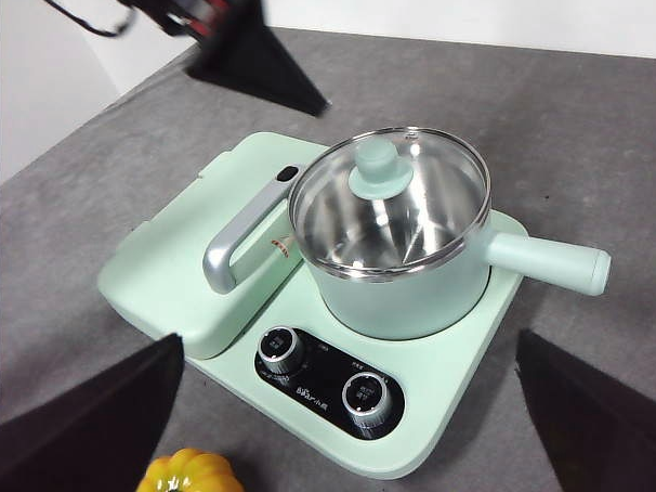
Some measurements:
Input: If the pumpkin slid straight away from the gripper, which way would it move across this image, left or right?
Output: left
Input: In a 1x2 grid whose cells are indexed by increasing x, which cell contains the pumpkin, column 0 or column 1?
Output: column 0
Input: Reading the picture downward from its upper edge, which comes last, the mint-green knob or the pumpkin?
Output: the pumpkin
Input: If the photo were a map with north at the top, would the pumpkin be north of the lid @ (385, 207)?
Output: no
